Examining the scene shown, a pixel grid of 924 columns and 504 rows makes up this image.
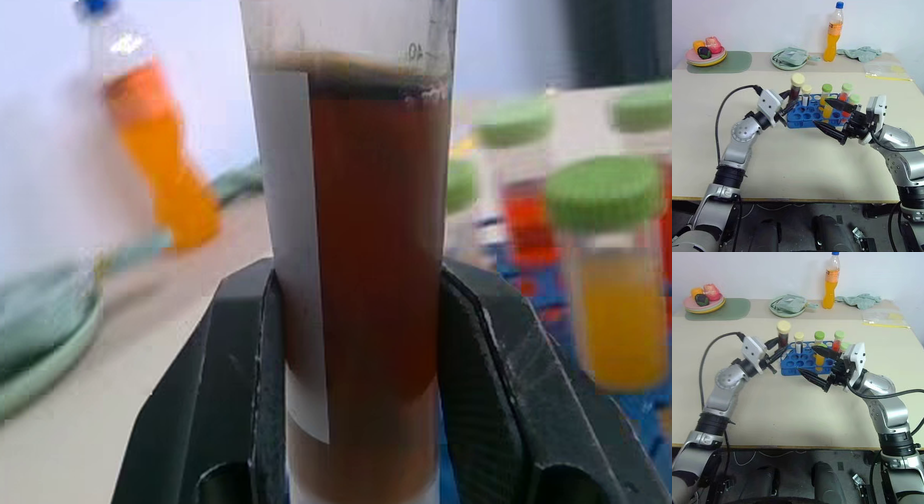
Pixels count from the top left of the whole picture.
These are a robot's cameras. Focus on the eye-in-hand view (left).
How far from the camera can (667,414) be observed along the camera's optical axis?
0.210m

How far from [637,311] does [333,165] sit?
160 millimetres

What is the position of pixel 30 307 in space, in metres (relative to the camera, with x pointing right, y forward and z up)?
(-0.261, 0.508, -0.048)

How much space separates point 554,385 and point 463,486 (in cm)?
2.0

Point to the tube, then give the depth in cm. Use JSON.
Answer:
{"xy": [366, 317], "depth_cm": 8.2}

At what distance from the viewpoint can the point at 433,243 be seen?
0.269 feet

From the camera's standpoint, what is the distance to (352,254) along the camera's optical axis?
0.078m

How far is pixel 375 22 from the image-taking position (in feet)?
0.221

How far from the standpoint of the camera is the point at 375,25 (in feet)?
0.222

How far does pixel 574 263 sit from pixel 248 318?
0.490 ft

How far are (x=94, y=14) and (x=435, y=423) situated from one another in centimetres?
55.4

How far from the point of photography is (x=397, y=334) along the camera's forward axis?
3.29 inches

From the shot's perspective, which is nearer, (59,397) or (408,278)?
(408,278)

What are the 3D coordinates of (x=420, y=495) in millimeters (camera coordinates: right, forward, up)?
(13, 100, -39)

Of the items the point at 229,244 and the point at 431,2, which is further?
the point at 229,244

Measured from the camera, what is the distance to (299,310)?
0.280ft

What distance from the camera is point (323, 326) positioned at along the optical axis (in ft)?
0.275

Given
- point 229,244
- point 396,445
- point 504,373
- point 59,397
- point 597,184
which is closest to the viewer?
point 504,373
